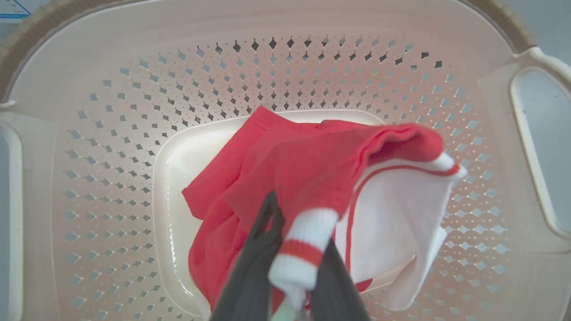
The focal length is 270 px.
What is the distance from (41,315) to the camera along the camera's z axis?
0.419ft

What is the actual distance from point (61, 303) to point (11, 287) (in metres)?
0.028

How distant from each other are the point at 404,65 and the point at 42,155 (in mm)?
235

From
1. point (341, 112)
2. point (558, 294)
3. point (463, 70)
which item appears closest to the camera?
point (558, 294)

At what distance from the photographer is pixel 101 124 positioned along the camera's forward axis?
18.4 cm

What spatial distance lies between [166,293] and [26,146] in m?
0.145

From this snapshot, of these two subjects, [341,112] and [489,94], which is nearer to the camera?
[489,94]

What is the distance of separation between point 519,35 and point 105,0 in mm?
213

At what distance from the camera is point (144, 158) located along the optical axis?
229 mm

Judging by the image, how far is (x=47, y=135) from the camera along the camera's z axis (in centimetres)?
15.0

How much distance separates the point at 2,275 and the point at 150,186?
0.120m

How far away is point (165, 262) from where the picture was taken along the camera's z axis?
0.742ft

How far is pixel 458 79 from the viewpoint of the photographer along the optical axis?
165 mm

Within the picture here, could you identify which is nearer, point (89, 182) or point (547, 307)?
point (547, 307)

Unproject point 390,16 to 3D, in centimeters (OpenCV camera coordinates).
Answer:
(6.8, -9.3, 16.7)

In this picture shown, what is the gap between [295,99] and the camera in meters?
0.248

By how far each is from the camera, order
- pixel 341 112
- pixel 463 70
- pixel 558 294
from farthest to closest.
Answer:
pixel 341 112
pixel 463 70
pixel 558 294

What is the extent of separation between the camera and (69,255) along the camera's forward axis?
0.152 metres

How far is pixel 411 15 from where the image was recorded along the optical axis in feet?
0.529

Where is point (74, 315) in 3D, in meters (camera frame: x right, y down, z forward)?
(-0.112, 0.082, 0.143)

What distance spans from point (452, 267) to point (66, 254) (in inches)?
9.20

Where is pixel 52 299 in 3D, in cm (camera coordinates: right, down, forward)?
(-11.7, 7.0, 13.5)

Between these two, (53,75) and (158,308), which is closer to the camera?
(53,75)
